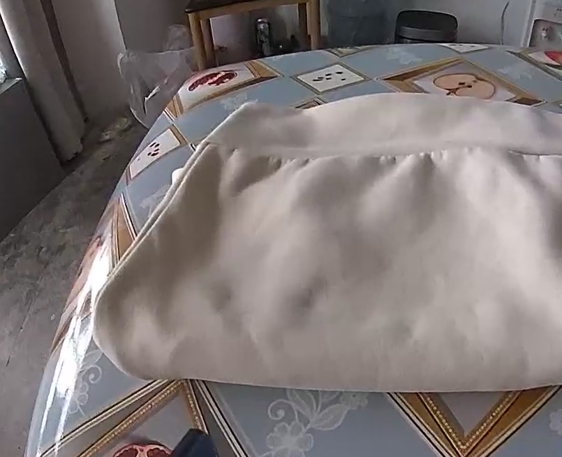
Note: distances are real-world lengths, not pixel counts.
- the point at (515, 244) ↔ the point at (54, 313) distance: 1.012 m
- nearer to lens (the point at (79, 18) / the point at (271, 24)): the point at (79, 18)
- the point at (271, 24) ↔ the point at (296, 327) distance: 1.795 m
